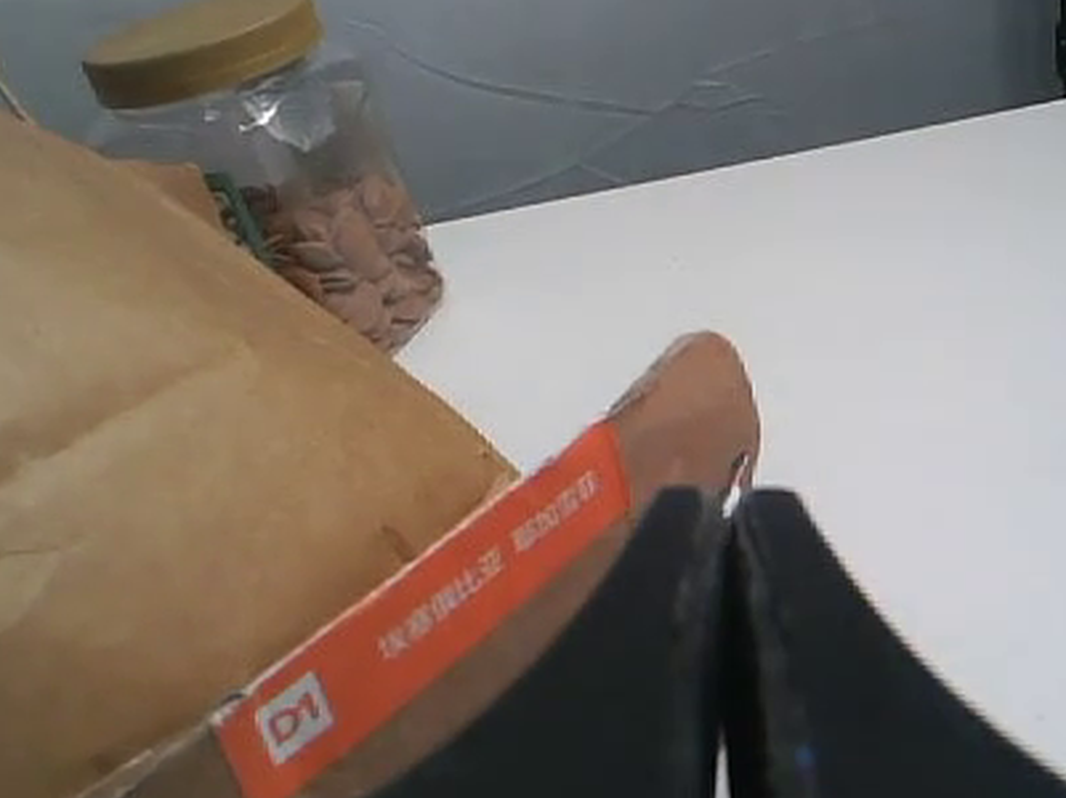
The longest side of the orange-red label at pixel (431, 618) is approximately 2.8 in.
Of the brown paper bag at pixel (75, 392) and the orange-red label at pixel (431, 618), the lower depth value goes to the orange-red label.
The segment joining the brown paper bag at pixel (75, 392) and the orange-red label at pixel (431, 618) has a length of 6.0 in.
